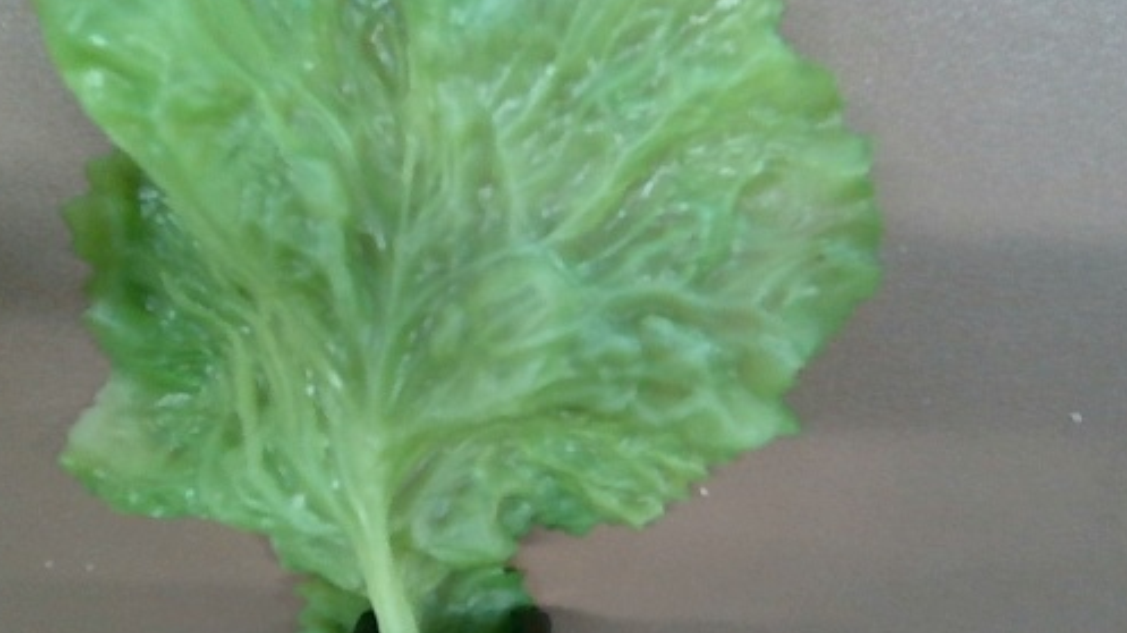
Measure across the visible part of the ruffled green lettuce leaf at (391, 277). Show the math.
Physical size ≈ 11.6 cm
Endpoints: (48, 47), (696, 482)
Size in pixels = √((696 − 48)² + (482 − 47)²) = 780 px
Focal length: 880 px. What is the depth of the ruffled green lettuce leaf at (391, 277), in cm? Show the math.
Depth = focal length × physical size / size in pixels = 880 × 11.6 / 780 = 13.1 cm
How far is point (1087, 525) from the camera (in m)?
0.152
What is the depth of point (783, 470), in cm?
15.0
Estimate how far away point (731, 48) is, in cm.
12.3
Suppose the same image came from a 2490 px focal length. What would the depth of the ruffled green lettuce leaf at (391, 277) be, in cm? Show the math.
Depth = focal length × physical size / size in pixels = 2490 × 11.6 / 780 = 37.0 cm
